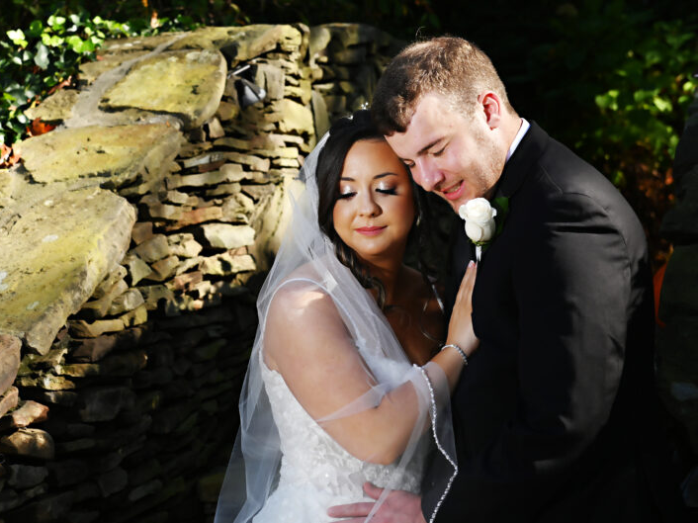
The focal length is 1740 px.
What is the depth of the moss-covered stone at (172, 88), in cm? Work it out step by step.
Edges: (105, 92), (224, 92)
True size: about 28.5 cm
Apparent size = 224 - 105 = 119 px
Depth = focal length * true size / apparent size = 1740 * 28.5 / 119 = 416.7 cm
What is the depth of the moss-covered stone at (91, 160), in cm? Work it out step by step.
Edges: (20, 158), (179, 149)
True size: about 35.5 cm
Apparent size = sqrt((179 - 20)^2 + (158 - 149)^2) = 159 px
Depth = focal length * true size / apparent size = 1740 * 35.5 / 159 = 388.5 cm
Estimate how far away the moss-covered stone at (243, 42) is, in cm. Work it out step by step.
Edges: (168, 48), (301, 40)
True size: about 34.9 cm
Apparent size = sqrt((301 - 168)^2 + (48 - 40)^2) = 133 px
Depth = focal length * true size / apparent size = 1740 * 34.9 / 133 = 456.6 cm
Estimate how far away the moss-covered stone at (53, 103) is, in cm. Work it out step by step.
Edges: (31, 119), (75, 89)
True size: about 12.6 cm
Apparent size = sqrt((75 - 31)^2 + (119 - 89)^2) = 53 px
Depth = focal length * true size / apparent size = 1740 * 12.6 / 53 = 413.7 cm
